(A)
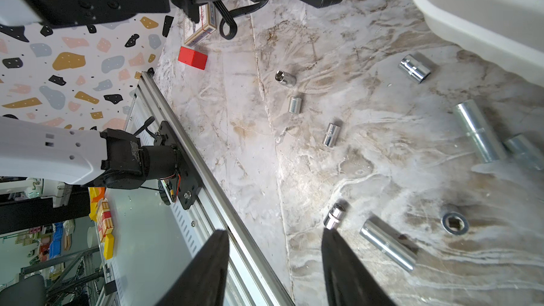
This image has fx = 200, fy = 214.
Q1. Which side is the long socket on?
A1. right

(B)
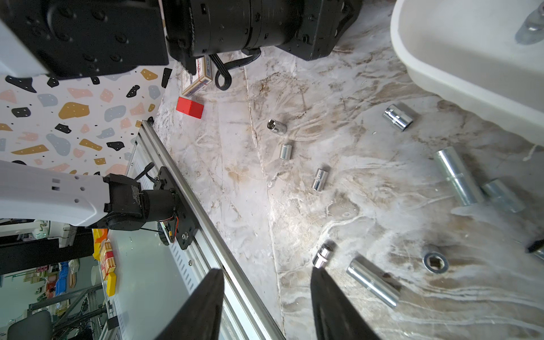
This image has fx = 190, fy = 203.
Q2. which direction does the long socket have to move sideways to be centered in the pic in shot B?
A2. left

